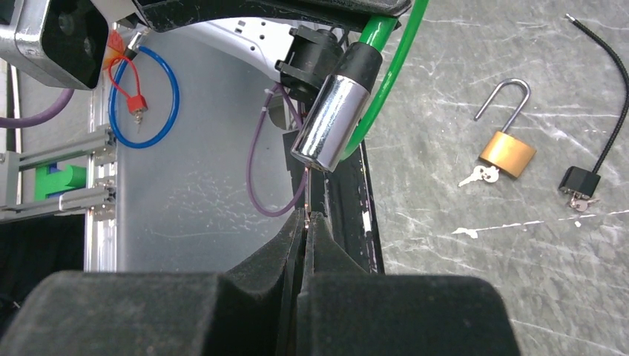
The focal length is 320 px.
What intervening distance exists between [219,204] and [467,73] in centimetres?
45.7

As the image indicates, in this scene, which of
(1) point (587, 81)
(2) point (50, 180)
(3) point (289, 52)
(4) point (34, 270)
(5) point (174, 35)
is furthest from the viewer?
(4) point (34, 270)

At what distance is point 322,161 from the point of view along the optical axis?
0.139 meters

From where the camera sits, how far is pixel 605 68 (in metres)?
0.429

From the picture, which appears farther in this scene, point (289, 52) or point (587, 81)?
point (587, 81)

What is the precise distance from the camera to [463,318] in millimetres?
30

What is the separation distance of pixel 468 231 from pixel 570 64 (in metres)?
0.272

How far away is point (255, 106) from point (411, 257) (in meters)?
0.366

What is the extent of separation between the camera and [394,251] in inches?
18.58

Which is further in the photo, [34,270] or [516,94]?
[34,270]

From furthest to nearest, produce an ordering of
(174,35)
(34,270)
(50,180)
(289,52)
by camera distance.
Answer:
(34,270) > (50,180) > (174,35) > (289,52)

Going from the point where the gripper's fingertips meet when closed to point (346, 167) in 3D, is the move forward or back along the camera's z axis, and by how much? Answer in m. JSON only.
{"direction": "forward", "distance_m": 0.364}

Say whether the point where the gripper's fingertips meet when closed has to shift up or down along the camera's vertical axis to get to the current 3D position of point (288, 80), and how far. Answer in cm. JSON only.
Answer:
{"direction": "up", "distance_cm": 14.4}

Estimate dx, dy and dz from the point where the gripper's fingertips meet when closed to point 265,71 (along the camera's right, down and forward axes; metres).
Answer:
(-0.066, -0.157, 0.273)

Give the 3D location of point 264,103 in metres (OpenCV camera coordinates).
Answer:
(-0.100, -0.130, 0.574)

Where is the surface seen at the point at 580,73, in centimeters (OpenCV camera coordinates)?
(35.7, -14.2, 43.7)

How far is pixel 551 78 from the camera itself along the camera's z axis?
1.465ft

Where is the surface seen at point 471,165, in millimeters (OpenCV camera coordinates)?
(217, -15, 460)

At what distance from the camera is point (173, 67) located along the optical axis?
65.4cm

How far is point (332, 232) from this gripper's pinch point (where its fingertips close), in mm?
360

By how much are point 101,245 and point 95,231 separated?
35mm

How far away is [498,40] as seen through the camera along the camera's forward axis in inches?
18.73

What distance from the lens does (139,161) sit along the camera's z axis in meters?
0.643

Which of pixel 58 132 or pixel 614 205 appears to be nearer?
pixel 614 205

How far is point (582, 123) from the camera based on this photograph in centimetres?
42.7

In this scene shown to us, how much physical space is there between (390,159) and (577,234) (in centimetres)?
25.9

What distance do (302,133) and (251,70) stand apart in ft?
1.638
